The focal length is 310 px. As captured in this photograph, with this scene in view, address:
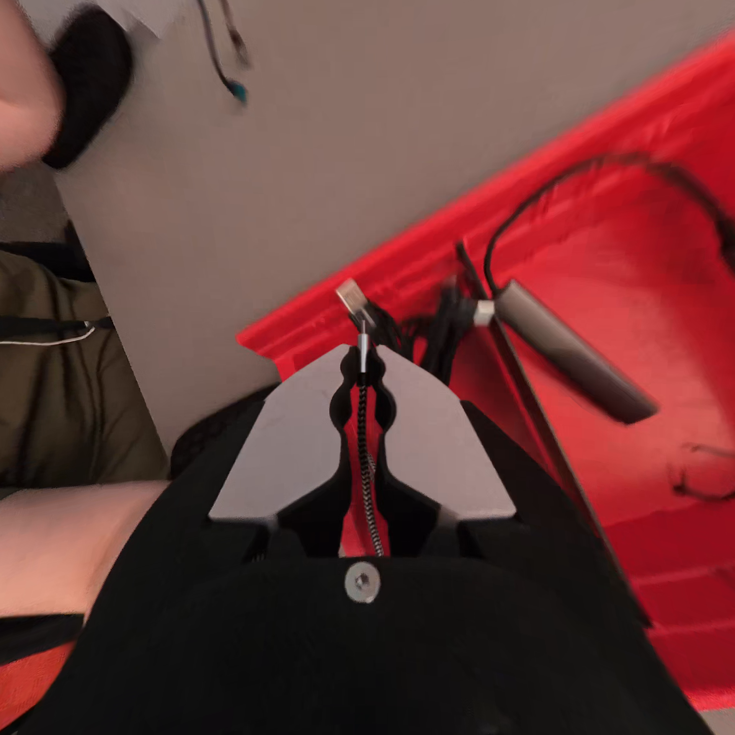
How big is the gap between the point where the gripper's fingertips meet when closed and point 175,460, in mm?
270

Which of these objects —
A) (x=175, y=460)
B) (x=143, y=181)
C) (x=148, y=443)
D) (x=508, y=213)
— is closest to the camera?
(x=508, y=213)

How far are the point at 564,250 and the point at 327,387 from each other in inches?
8.12

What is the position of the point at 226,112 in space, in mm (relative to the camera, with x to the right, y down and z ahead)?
(-144, -260, 315)

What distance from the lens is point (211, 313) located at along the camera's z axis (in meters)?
0.320

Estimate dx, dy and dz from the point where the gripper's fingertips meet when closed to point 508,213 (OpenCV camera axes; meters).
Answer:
(0.073, -0.072, 0.013)

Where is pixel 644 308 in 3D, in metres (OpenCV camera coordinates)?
(0.179, -0.038, 0.199)

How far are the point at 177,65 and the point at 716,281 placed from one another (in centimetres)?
52.5

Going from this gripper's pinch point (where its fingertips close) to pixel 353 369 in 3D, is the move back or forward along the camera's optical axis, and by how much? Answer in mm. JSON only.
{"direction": "back", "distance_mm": 18}

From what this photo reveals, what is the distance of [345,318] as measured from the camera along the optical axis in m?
0.204

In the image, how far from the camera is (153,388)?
34.5 cm

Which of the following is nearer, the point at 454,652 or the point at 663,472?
the point at 454,652

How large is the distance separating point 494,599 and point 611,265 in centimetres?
23.5

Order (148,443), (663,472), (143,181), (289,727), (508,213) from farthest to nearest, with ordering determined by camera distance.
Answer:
(148,443), (143,181), (663,472), (508,213), (289,727)

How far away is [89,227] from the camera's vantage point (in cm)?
38.4

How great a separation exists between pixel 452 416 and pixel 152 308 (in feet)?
1.248

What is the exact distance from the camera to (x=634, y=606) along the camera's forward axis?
0.457 feet

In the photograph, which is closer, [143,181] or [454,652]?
[454,652]

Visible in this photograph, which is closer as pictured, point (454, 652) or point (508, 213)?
point (454, 652)

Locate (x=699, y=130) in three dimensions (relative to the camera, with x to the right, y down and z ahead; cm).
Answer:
(16.1, -11.5, 15.0)

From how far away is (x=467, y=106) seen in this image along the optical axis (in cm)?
23.8

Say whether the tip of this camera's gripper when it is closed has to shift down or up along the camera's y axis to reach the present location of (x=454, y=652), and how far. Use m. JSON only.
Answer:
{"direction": "down", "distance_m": 0.046}

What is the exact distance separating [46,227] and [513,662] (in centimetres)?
240.0

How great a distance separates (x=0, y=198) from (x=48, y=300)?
89.58 inches

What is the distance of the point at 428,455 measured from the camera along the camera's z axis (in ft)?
0.256

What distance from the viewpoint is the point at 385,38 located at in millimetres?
259

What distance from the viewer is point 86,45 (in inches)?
14.04
